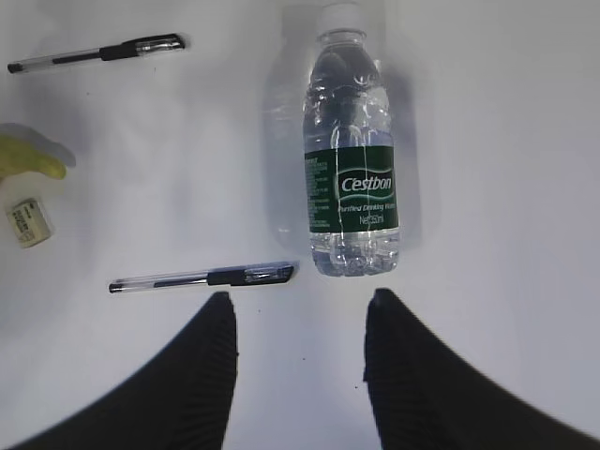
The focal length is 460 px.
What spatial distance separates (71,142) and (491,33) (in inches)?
13.04

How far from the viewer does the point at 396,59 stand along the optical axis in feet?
1.093

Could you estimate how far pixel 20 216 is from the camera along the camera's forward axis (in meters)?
0.380

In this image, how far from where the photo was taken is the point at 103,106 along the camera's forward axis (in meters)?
0.372

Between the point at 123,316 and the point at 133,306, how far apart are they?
0.013 m

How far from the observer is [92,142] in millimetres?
376

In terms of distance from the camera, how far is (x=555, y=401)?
32.6 cm

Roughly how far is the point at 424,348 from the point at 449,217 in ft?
0.850

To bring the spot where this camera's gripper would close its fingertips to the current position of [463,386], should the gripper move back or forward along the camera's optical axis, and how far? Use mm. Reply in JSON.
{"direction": "back", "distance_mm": 46}

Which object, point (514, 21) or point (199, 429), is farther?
point (514, 21)

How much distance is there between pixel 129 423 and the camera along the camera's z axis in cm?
6.5

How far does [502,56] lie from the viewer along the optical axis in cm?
32.1

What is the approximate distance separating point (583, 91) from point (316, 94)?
0.181m

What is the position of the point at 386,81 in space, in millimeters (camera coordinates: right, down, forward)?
(62, -92, 335)

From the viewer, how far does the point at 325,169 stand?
0.290 m

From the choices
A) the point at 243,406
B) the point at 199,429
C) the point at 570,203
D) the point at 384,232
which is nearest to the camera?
the point at 199,429

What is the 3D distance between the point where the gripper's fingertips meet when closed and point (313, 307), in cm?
23.7

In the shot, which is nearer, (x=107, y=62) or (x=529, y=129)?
(x=529, y=129)

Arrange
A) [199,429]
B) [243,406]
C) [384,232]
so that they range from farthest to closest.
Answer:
[243,406] > [384,232] > [199,429]

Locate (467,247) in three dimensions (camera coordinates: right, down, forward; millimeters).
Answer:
(119, 29, 331)

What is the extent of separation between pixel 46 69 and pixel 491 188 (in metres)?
0.360

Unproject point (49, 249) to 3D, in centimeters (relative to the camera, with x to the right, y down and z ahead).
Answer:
(-21.1, 3.6, 38.7)

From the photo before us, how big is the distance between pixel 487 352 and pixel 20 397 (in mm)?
388

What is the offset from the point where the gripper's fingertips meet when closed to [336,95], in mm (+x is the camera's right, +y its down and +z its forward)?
(23, -96, 169)

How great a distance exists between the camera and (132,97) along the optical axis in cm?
36.8

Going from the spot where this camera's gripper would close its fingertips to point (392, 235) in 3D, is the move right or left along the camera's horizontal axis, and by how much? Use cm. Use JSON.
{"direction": "right", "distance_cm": 5.9}

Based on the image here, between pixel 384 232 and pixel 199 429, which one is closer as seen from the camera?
pixel 199 429
